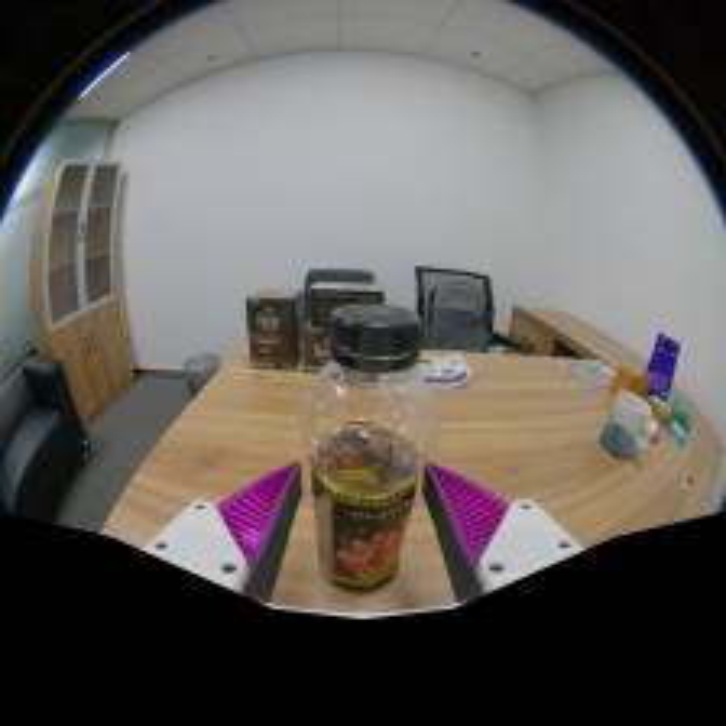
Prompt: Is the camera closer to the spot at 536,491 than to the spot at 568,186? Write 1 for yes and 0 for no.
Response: 1

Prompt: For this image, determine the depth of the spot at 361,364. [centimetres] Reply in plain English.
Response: Maybe 11.4 cm.

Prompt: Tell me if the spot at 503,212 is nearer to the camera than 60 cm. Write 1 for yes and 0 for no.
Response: 0

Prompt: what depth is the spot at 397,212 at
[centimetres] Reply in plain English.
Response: The depth is 151.4 cm.

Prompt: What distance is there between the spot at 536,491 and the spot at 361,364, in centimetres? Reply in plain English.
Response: It comes to 32.5 cm.

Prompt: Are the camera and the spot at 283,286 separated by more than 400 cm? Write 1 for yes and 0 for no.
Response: 0

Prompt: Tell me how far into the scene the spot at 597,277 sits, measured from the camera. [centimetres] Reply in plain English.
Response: 113.1 cm from the camera.

